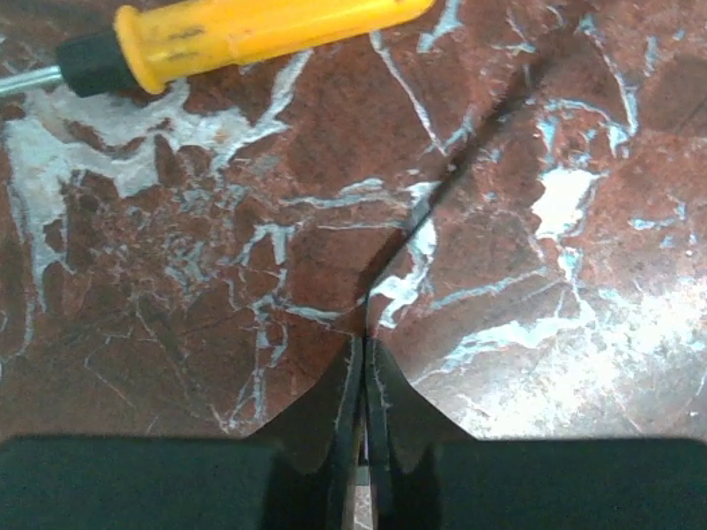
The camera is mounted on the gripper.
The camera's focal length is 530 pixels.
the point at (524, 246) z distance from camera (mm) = 146
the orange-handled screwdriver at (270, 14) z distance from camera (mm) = 118
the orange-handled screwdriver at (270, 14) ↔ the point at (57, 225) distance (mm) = 79
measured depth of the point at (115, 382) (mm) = 150
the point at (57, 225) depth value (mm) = 141
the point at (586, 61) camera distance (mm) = 137
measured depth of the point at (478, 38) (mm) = 135
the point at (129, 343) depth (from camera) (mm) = 148
